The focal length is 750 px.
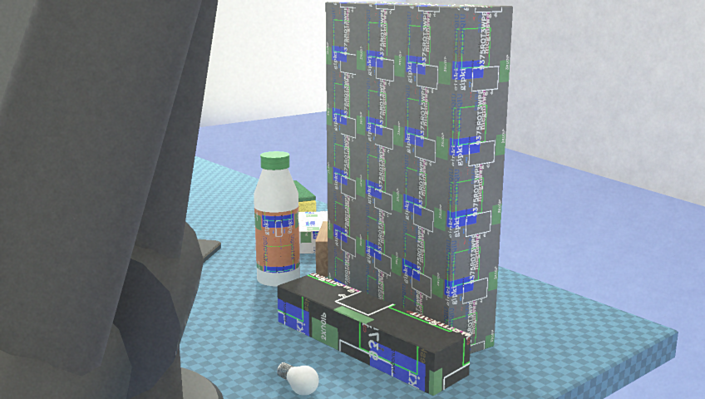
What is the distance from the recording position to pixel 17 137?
1.080 feet

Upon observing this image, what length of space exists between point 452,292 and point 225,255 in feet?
1.154

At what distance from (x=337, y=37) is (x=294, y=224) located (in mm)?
201

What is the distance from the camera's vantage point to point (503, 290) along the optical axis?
782mm

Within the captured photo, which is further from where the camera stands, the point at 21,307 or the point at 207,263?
the point at 207,263

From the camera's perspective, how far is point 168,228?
446 mm

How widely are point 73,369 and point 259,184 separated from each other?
1.516 ft

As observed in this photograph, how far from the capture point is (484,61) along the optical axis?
578mm

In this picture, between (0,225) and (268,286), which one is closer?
(0,225)

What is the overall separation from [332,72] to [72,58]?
1.320 ft

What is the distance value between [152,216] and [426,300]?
287 millimetres

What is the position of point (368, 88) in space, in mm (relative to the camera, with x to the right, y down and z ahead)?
(14, -99, 671)

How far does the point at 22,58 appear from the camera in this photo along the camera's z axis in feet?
1.139

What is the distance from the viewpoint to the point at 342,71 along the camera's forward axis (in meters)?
0.705

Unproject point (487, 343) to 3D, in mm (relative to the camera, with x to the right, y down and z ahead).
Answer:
(118, 126, 656)

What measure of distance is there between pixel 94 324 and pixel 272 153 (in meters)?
0.464

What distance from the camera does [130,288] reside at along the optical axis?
422 mm

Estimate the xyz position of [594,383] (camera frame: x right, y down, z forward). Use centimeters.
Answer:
(19.7, 15.1, 61.5)

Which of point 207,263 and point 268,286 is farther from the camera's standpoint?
point 207,263

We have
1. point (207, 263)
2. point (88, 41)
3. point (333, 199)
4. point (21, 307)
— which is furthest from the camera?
point (207, 263)

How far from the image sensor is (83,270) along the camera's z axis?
0.326 m

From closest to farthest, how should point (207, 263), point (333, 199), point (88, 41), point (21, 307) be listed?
1. point (21, 307)
2. point (88, 41)
3. point (333, 199)
4. point (207, 263)

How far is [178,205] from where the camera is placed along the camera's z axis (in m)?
0.448
